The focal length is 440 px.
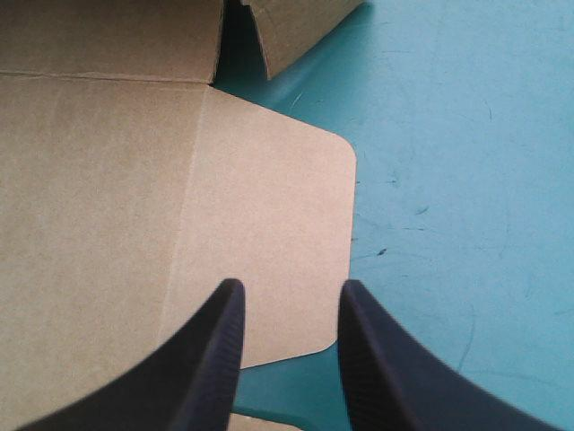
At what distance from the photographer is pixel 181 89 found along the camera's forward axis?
28.5 centimetres

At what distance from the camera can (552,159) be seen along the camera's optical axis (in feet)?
0.829

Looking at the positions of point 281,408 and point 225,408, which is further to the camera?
point 281,408

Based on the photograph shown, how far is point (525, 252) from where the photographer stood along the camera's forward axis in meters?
0.240

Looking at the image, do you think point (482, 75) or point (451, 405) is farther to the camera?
point (482, 75)

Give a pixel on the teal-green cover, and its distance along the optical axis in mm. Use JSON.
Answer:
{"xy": [447, 135], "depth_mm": 262}

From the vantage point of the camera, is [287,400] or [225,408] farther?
[287,400]

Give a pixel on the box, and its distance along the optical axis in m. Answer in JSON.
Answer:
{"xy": [89, 179], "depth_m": 0.271}

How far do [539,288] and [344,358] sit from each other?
172mm

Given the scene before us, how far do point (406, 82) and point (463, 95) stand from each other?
34mm

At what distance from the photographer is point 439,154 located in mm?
259

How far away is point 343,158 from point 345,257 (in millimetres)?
59

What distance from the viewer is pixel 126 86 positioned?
28.9 centimetres

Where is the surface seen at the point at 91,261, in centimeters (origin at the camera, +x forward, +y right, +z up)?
(25.6, -11.2, -3.9)

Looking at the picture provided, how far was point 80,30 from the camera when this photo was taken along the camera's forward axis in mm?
305

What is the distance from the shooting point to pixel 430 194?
0.253 meters

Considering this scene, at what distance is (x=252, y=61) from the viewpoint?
287 millimetres

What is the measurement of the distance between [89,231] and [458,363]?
0.708 feet

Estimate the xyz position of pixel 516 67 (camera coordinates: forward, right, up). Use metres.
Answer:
(0.271, 0.139, 0.077)
